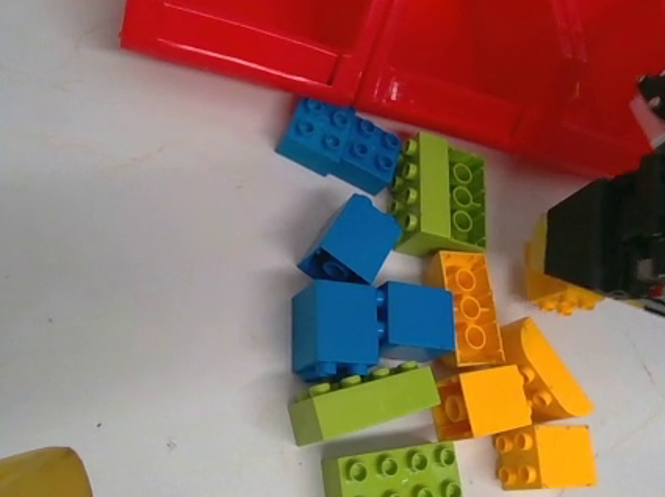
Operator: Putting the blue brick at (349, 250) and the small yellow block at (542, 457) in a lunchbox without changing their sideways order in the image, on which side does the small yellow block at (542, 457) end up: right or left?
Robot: Right
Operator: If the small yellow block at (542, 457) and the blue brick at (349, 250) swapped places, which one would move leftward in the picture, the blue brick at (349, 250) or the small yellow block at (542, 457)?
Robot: The small yellow block
